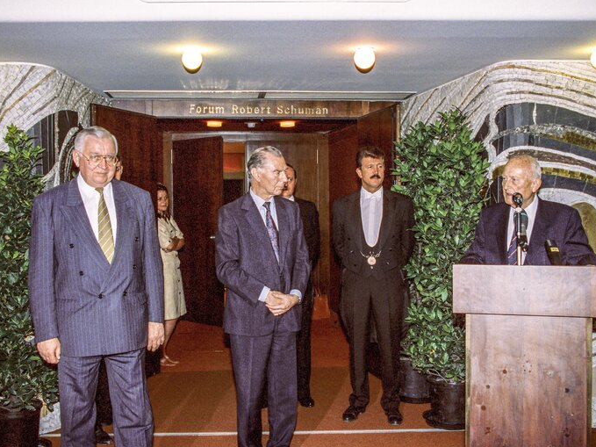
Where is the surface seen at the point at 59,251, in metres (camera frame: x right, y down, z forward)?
(-1.16, 0.14, 3.05)

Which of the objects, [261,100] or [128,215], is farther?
[261,100]

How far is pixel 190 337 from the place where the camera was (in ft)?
26.7

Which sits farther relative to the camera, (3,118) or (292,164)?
(292,164)

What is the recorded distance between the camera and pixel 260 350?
3604 millimetres

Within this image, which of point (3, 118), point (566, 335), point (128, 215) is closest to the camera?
point (566, 335)

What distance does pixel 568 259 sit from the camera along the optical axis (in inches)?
133

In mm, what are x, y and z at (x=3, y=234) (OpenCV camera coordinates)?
(-1892, 73, 4014)

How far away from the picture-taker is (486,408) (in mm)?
2715

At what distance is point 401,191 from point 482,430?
8.95ft

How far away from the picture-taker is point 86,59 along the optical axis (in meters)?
4.78

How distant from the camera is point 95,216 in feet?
10.2

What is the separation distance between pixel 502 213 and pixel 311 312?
76.4 inches

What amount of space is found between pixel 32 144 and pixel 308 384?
2762 mm

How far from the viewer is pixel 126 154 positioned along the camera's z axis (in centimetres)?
586

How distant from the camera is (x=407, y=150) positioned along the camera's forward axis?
5.20m

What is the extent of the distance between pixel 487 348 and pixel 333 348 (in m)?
4.81

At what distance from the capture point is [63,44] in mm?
4267

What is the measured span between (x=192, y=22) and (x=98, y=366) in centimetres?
209

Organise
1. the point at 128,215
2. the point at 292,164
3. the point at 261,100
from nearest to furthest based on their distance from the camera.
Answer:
the point at 128,215 < the point at 261,100 < the point at 292,164

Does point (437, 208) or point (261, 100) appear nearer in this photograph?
point (437, 208)

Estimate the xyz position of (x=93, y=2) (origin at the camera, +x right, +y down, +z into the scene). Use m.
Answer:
(-1.21, -1.30, 3.70)

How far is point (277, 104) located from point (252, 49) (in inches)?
93.8
